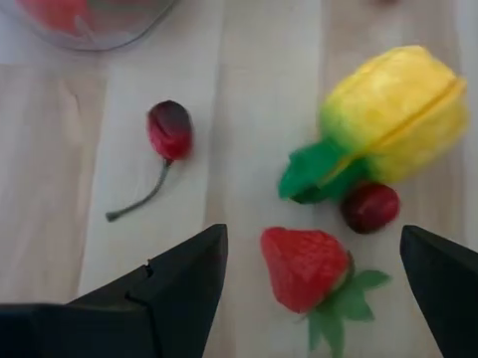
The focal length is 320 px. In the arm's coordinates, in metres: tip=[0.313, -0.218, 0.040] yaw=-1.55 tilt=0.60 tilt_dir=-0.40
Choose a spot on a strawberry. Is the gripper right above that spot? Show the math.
Strawberry: pixel (301, 268)
Spot straight below the gripper: (307, 239)
Offset right in the image ≈ -0.003 m
Offset up in the image ≈ -0.010 m
Image right, in the arm's axes = (cos(yaw), sin(yaw)) = (cos(-1.55), sin(-1.55)) = (0.021, -1.000)
Image up, in the arm's axes = (-sin(yaw), cos(yaw)) = (1.000, 0.021)
Move = offset right × image right + offset up × image up = -0.003 × (0.021, -1.000) + (-0.010) × (1.000, 0.021) = (-0.010, 0.003) m
Target = tip + move = (0.313, -0.218) + (-0.010, 0.003) = (0.303, -0.215) m
Length of the move = √((-0.010)² + 0.003²) = 0.010 m
Lined up (within 0.02 m)? 0.010 < 0.02, so yes
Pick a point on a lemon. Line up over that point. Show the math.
Lemon: pixel (397, 104)
Spot straight below the gripper: (307, 239)
Offset right in the image ≈ 0.026 m
Offset up in the image ≈ 0.044 m
Image right, in the arm's axes = (cos(yaw), sin(yaw)) = (cos(-1.55), sin(-1.55)) = (0.021, -1.000)
Image up, in the arm's axes = (-sin(yaw), cos(yaw)) = (1.000, 0.021)
Move = offset right × image right + offset up × image up = 0.026 × (0.021, -1.000) + 0.044 × (1.000, 0.021) = (0.045, -0.025) m
Target = tip + move = (0.313, -0.218) + (0.045, -0.025) = (0.358, -0.243) m
Length of the move = √(0.045² + (-0.025)²) = 0.051 m
Lined up before moving (within 0.02 m)? 0.051 ≥ 0.02, so no
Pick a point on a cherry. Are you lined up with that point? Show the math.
Cherry: pixel (369, 206)
Spot straight below the gripper: (307, 239)
Offset right in the image ≈ 0.028 m
Offset up in the image ≈ 0.012 m
Image right, in the arm's axes = (cos(yaw), sin(yaw)) = (cos(-1.55), sin(-1.55)) = (0.021, -1.000)
Image up, in the arm's axes = (-sin(yaw), cos(yaw)) = (1.000, 0.021)
Move = offset right × image right + offset up × image up = 0.028 × (0.021, -1.000) + 0.012 × (1.000, 0.021) = (0.013, -0.028) m
Target = tip + move = (0.313, -0.218) + (0.013, -0.028) = (0.326, -0.246) m
Length of the move = √(0.013² + (-0.028)²) = 0.031 m
Lined up (within 0.02 m)? 0.031 ≥ 0.02, so no
